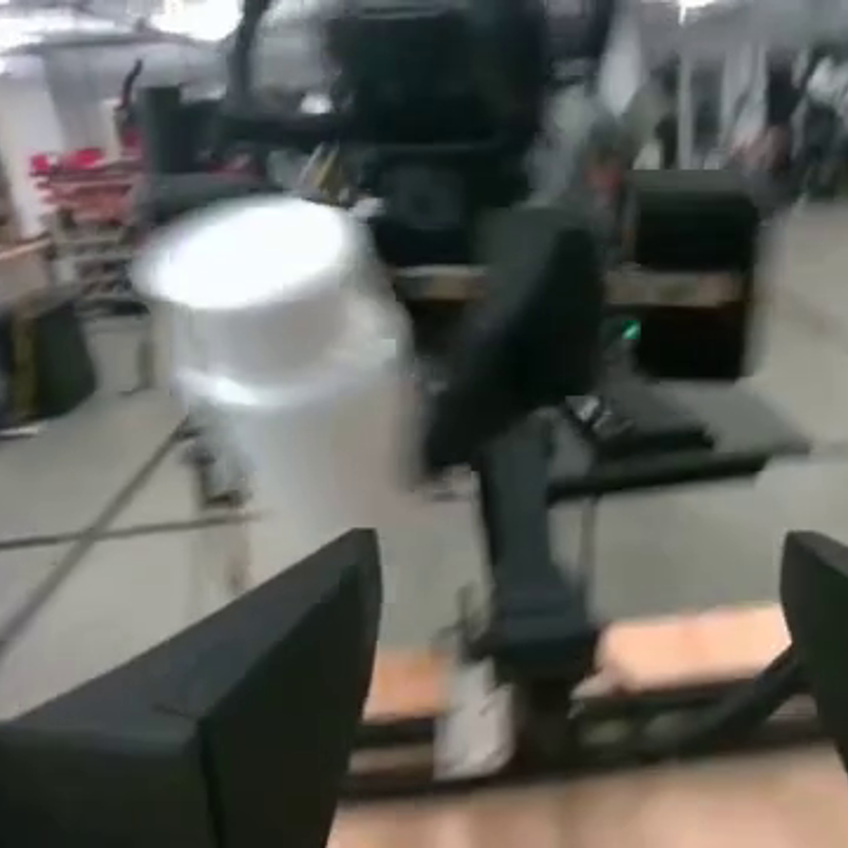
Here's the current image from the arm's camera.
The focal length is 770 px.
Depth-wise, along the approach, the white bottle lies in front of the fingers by 2 inches.
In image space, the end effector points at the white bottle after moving up.
